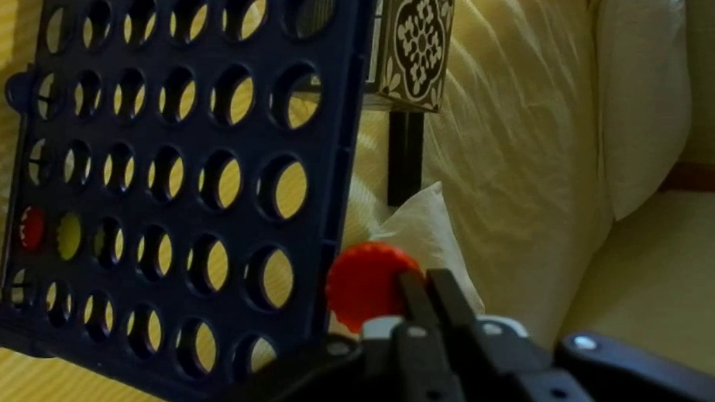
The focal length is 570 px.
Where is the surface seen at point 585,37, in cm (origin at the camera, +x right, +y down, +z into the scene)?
(52.0, -37.3, 136.3)

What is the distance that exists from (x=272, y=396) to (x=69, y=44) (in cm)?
25.7

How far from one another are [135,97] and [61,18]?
6.9cm

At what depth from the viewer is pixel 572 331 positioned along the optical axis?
4.779ft

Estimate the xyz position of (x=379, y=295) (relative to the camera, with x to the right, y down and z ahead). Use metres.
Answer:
(0.007, 0.029, 0.170)

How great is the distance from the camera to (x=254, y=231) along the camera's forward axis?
218 mm

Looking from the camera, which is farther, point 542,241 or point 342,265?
point 542,241

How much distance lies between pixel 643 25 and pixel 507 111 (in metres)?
0.608

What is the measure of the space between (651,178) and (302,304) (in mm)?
1522

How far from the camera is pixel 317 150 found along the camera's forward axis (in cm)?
20.8

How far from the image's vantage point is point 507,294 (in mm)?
1106

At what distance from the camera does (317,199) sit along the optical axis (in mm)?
206

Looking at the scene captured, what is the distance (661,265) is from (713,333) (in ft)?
0.746

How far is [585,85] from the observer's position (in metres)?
1.379

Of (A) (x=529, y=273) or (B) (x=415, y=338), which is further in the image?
(A) (x=529, y=273)

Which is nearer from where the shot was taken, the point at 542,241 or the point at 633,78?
the point at 542,241

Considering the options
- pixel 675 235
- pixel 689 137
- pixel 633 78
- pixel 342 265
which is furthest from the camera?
pixel 689 137

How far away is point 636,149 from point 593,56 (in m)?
0.262

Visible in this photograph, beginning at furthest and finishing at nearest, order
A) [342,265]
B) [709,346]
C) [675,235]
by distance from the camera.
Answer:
[675,235] → [709,346] → [342,265]

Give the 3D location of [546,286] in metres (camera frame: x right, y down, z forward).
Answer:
(0.421, 0.194, 1.290)

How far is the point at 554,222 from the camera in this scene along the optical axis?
128.6 cm

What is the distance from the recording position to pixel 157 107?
25.0 centimetres

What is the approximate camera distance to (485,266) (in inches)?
39.74
